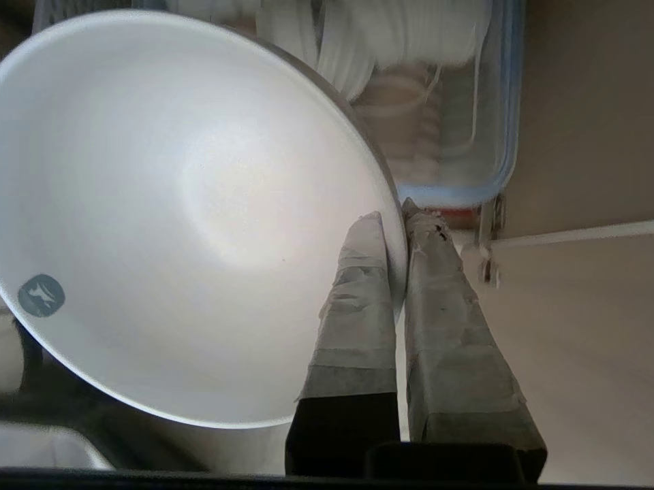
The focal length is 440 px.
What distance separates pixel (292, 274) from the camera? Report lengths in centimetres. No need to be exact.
approx. 16 cm
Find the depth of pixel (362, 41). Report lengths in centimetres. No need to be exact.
approx. 36 cm
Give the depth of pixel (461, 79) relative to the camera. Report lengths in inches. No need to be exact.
approx. 15 in
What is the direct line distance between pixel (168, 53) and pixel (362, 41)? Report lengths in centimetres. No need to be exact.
approx. 28 cm
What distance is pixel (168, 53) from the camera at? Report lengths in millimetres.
approx. 117 mm
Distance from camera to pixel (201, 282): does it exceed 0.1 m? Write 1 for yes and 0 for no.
1
